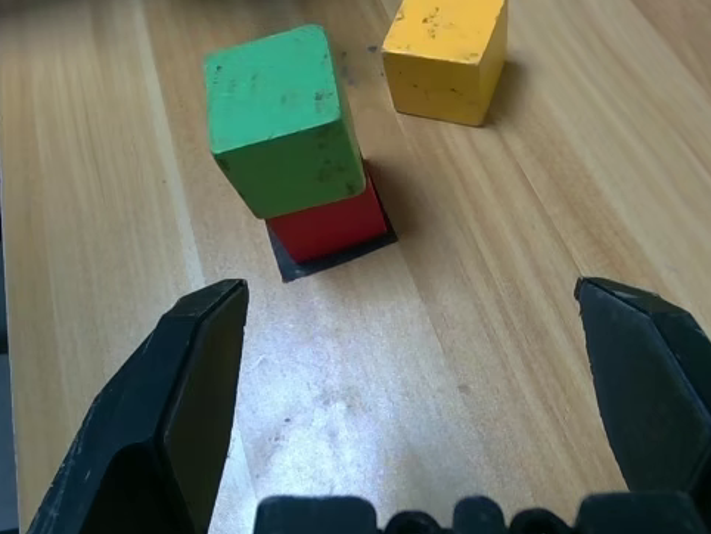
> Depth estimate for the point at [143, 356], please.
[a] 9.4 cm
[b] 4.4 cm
a
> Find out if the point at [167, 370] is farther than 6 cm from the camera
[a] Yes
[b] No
a
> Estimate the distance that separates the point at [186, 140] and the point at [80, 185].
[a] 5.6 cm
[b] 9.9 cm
a
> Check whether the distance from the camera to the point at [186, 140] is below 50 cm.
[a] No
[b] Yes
b
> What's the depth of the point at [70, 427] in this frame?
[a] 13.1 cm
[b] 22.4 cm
b
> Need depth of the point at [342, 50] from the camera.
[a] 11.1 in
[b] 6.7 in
a
